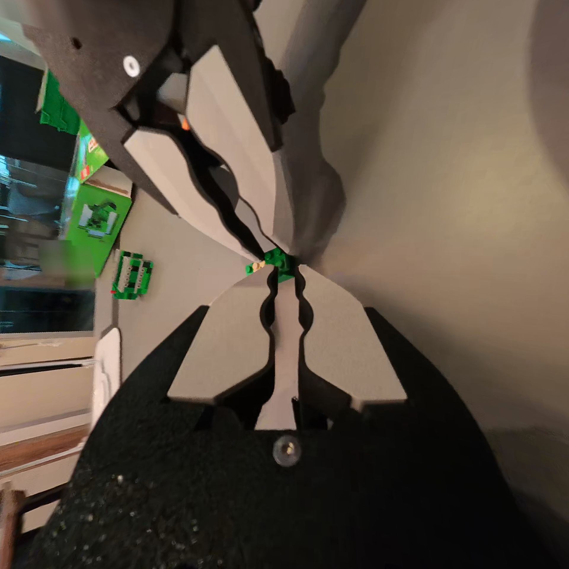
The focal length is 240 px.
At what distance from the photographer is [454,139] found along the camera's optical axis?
0.363ft

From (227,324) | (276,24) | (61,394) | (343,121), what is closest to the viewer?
(227,324)

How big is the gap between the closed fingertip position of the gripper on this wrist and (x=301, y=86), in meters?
0.15

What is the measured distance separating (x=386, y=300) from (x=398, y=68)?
0.13 meters

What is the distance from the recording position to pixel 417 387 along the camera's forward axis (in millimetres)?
66

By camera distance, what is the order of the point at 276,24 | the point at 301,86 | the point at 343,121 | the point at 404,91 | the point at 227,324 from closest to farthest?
the point at 227,324
the point at 404,91
the point at 343,121
the point at 301,86
the point at 276,24

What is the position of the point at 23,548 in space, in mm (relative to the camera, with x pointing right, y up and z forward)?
(-1128, -1143, 1033)

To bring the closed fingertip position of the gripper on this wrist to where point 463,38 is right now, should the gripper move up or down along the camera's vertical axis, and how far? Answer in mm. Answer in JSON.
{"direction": "up", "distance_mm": 106}

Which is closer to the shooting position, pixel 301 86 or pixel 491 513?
pixel 491 513

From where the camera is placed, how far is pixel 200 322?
8.7 cm

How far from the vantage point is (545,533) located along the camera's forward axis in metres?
0.08

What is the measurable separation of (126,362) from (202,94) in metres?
0.41

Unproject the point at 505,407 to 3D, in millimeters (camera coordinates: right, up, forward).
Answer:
(83, -46, 90)

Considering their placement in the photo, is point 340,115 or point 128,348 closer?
point 340,115

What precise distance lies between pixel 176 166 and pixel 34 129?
1.46m

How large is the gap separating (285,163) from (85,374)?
4021 mm

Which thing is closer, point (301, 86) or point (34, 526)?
point (301, 86)

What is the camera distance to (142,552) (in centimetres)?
3.8

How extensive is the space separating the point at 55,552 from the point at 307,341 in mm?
66

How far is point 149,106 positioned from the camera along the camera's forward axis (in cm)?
11.4

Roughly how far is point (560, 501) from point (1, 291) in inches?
182.60

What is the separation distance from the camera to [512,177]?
0.313 ft

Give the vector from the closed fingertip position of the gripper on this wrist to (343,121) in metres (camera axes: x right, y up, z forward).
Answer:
(0.038, 0.095, 0.008)

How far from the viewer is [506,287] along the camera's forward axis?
0.306ft

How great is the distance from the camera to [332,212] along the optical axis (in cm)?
15.1

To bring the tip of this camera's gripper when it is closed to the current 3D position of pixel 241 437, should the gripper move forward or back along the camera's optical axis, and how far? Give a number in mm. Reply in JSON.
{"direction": "back", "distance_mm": 92}

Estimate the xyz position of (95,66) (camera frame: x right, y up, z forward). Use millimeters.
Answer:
(-78, 90, 99)
